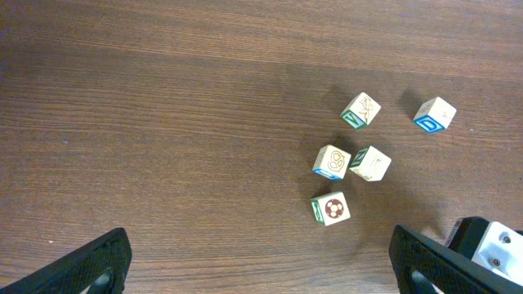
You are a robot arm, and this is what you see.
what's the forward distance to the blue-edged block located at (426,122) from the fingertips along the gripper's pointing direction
25 centimeters or so.
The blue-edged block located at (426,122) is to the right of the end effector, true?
Yep.
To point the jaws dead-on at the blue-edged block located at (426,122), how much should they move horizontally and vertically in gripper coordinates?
Shift 21 centimeters right and 5 centimeters down.
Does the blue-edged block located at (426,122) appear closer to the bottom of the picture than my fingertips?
Nope.
